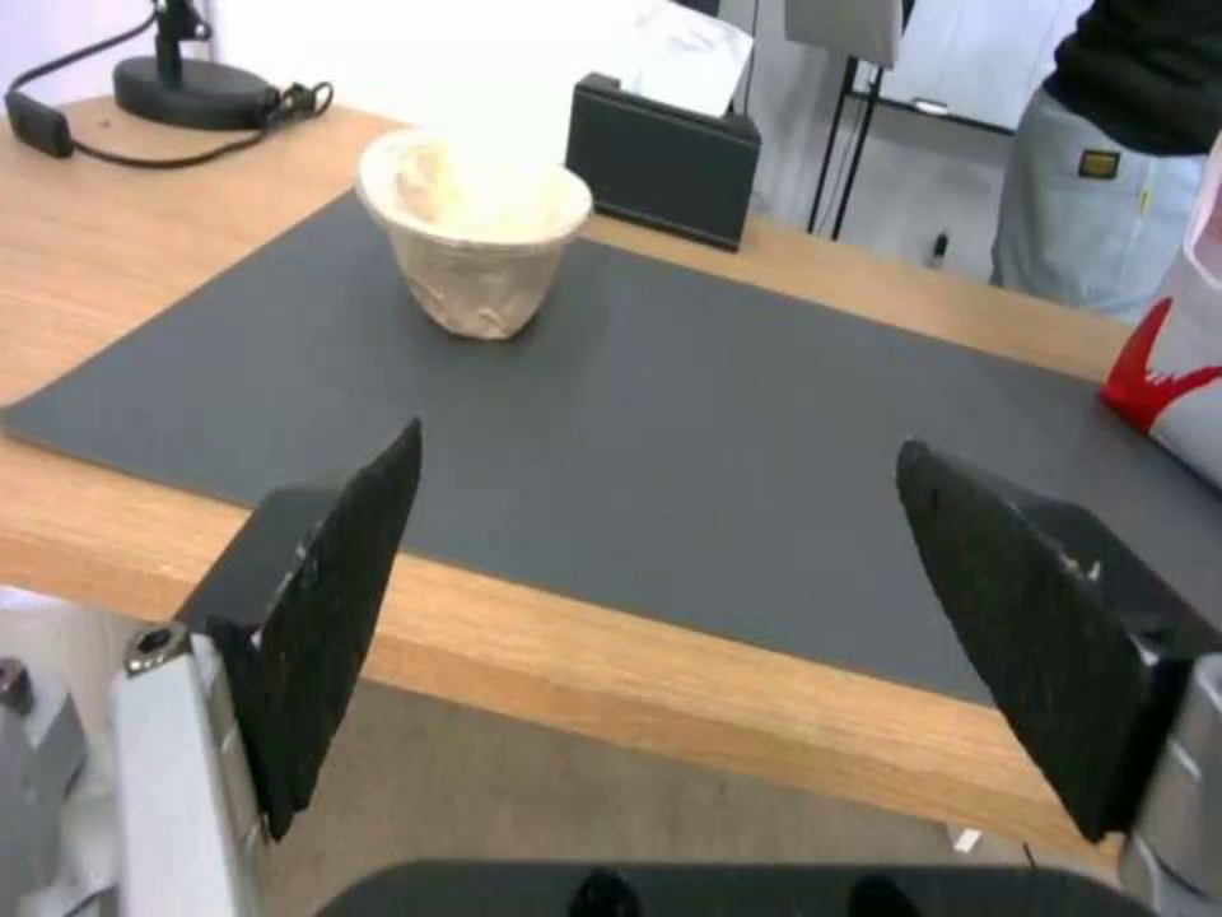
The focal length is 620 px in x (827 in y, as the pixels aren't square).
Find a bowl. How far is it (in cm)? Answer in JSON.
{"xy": [465, 246], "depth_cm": 33.2}
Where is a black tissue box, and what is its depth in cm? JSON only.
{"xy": [663, 167], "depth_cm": 63.8}
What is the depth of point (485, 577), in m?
0.271
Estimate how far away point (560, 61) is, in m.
0.746
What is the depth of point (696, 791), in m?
1.199
